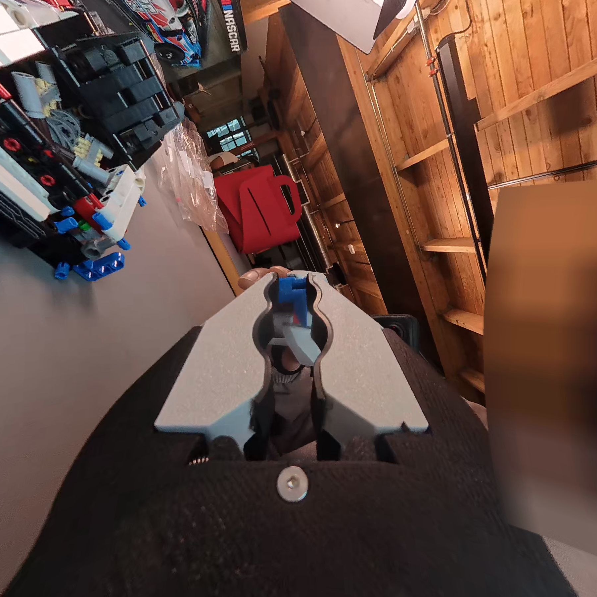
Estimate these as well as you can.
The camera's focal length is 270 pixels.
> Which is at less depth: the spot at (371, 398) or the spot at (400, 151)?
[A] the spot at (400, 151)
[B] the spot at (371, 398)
B
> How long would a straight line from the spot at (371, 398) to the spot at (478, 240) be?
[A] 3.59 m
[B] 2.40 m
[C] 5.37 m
A
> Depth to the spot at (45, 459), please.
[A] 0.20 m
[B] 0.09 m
B
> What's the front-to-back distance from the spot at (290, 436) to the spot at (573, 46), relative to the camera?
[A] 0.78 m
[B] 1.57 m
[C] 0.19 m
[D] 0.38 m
B
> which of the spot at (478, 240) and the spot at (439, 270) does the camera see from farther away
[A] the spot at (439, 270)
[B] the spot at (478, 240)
A
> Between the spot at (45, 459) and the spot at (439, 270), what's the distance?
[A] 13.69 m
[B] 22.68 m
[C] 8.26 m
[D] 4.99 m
D
